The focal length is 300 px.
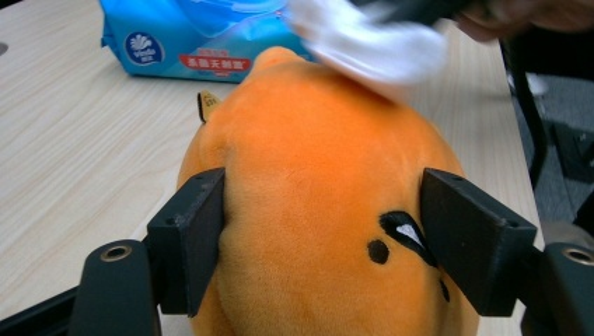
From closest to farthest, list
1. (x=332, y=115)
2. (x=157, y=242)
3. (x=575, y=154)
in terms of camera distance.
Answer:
(x=157, y=242), (x=332, y=115), (x=575, y=154)

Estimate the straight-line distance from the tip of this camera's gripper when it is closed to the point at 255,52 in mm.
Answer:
167

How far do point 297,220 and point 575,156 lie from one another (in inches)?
54.59

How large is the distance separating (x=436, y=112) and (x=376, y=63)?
0.178 m

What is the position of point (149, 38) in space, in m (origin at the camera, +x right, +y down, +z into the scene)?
(-0.119, -0.105, 0.244)

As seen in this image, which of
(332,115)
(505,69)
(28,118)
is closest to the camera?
(332,115)

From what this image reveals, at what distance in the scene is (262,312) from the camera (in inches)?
2.81

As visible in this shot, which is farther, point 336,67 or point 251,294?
point 336,67

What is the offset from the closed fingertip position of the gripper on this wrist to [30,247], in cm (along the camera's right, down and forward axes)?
(-16.0, 3.8, 5.7)

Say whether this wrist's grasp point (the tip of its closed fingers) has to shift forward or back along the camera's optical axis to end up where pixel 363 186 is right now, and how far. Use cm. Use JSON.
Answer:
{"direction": "back", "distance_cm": 3.2}

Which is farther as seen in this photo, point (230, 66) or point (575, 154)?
point (575, 154)

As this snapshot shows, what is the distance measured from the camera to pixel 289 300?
71 mm

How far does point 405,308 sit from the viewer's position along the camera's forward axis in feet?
0.244

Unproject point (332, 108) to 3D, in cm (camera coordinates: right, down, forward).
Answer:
(1.1, -1.7, 8.9)

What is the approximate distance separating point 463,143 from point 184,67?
0.233m

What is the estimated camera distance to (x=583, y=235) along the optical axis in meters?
0.316

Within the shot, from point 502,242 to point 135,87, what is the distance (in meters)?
0.294

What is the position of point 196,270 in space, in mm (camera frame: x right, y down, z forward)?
(-22, 23, 68)

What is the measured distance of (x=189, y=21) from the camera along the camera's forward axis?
23.4cm

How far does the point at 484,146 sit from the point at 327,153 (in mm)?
192

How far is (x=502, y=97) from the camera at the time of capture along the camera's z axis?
263mm

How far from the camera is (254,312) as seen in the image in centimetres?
7.2

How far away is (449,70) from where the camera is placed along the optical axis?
291 mm

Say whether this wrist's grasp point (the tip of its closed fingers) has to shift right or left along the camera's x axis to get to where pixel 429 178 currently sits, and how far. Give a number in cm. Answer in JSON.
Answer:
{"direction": "right", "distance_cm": 2.9}

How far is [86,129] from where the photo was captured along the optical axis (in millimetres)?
234

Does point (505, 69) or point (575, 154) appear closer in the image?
point (505, 69)
